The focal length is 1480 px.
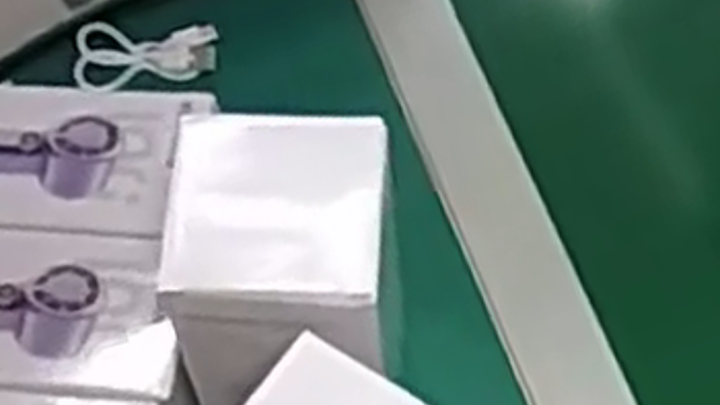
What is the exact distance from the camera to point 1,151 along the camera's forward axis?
0.621 metres

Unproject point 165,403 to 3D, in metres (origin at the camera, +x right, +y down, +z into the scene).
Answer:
(-0.075, 0.077, 0.562)

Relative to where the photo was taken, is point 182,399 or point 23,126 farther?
point 23,126

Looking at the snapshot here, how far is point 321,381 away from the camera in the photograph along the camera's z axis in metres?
0.441

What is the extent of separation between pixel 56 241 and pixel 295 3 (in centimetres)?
21.4

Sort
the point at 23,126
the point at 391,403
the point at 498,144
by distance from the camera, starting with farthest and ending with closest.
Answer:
the point at 498,144, the point at 23,126, the point at 391,403

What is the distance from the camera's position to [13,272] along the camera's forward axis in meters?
0.589

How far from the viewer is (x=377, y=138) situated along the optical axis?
49.6cm

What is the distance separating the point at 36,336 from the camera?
1.886 ft

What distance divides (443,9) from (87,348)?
1.035 feet

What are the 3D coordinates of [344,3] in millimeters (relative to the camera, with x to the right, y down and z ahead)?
(-8, -101, 762)

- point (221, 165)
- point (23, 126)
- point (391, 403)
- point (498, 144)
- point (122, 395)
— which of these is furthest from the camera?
point (498, 144)

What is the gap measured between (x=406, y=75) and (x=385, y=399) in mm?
375

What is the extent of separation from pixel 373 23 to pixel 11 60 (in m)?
0.190

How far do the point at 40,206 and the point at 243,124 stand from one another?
0.139 meters

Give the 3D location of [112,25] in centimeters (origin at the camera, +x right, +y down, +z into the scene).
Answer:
(-11.9, -8.5, 71.1)

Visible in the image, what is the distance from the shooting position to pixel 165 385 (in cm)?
56.1

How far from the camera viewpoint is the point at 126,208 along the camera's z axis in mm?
602

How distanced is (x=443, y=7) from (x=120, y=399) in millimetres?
327

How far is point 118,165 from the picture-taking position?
2.006 ft

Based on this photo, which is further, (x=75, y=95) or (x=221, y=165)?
(x=75, y=95)

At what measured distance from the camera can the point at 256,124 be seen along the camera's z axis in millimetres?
505

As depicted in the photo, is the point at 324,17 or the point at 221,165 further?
the point at 324,17
